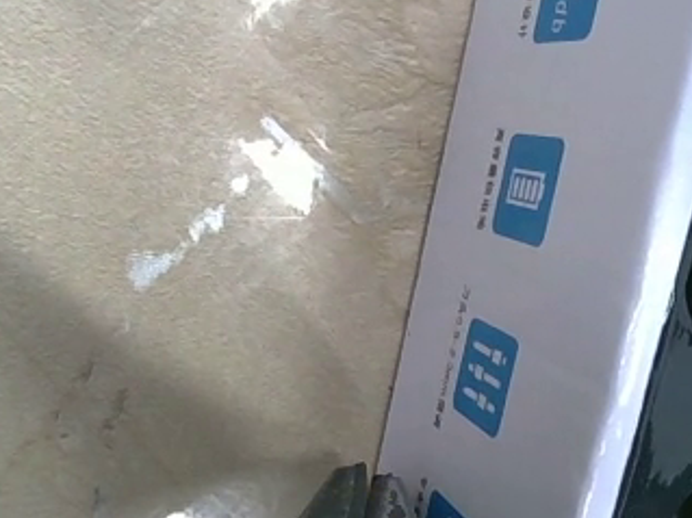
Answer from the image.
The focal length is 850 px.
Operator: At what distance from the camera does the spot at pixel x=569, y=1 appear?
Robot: around 12.3 cm
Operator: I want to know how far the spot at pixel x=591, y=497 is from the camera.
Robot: around 10.6 cm
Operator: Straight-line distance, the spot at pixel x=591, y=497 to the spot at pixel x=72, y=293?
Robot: around 8.5 cm
